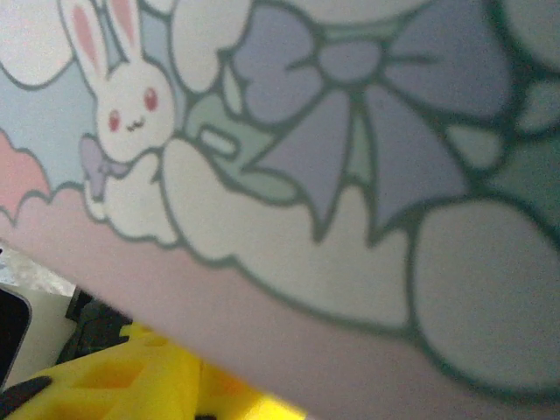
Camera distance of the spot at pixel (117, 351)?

7.2 cm

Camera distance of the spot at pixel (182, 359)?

7.3 cm

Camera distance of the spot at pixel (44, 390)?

6.0 cm

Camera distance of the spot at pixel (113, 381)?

7.0 cm

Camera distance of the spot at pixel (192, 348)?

7.3 cm

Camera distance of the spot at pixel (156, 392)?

6.1 cm

